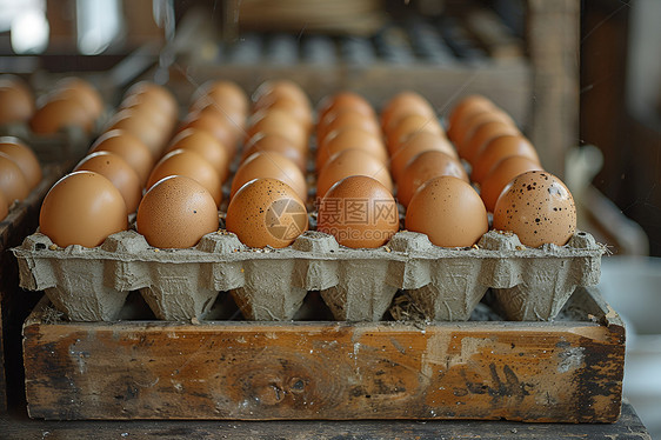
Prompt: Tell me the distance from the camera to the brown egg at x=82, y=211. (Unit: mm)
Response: 576 mm

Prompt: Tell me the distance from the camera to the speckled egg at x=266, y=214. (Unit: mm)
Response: 580 mm

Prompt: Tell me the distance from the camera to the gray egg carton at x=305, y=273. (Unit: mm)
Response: 573 mm

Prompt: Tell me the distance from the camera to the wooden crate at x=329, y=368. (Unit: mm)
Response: 574 mm

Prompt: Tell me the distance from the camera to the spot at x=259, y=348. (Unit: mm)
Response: 573 mm

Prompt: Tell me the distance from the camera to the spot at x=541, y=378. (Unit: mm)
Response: 571 mm

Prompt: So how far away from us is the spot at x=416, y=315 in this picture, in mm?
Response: 587 mm

